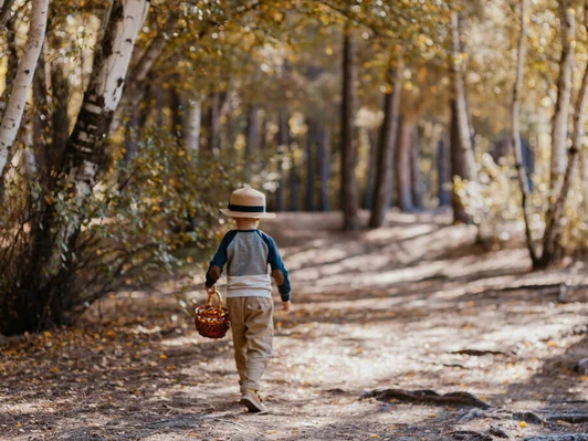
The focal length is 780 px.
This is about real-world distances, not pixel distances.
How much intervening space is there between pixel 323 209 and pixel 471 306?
26.0 meters

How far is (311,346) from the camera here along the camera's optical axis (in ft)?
31.3

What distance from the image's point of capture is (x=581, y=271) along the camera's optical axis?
573 inches

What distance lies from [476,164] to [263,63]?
5820mm

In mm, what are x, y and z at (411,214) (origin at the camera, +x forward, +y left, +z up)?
(27558, -4162, 195)

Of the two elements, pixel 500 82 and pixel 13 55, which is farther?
pixel 500 82

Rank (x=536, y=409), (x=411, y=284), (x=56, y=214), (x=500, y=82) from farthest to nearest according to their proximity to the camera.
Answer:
(x=500, y=82) > (x=411, y=284) > (x=56, y=214) > (x=536, y=409)

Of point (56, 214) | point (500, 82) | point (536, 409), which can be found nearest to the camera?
point (536, 409)

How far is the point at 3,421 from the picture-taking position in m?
5.58

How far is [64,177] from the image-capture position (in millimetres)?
8281

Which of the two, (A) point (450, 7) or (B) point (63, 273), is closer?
(B) point (63, 273)

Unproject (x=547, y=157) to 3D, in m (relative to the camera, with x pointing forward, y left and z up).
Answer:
(22.26, -7.23, 1.80)

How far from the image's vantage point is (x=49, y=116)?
8614 millimetres

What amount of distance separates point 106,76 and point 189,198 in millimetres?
1644

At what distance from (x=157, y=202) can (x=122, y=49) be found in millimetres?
1791

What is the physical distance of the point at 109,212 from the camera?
8215 mm

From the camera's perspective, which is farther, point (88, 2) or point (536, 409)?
point (88, 2)

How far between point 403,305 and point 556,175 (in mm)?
4613

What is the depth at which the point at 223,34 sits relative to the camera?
42.5 feet

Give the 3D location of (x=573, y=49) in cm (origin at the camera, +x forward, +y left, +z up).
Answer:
(1412, -505, 310)

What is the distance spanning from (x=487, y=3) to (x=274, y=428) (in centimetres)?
1607

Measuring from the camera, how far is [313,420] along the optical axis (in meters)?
6.22

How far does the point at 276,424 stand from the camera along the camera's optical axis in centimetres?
592
